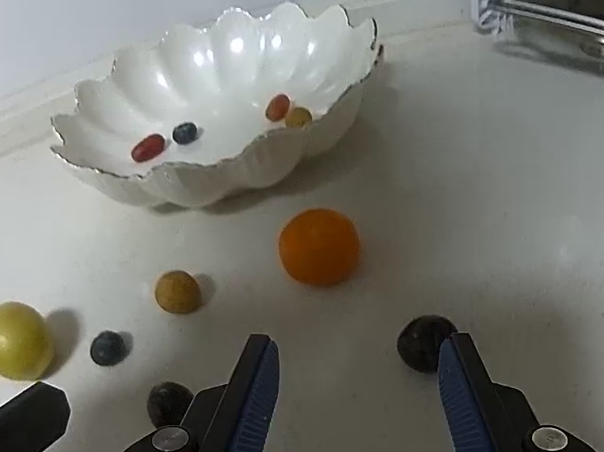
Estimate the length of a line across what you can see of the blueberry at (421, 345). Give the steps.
Real size: about 2.7 cm
Edge pixels: (410, 366), (437, 315)
Size in the image = sqrt((437 - 410)^2 + (366 - 315)^2) = 58 px
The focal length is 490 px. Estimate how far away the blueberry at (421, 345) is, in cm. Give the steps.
Distance = focal length * real size / size in the image = 490 * 2.7 / 58 = 22.8 cm
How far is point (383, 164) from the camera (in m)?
0.359
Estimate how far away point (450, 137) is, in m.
0.373
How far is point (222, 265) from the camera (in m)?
0.300
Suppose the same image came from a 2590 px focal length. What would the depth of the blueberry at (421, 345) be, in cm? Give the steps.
Distance = focal length * real size / size in the image = 2590 * 2.7 / 58 = 120.6 cm
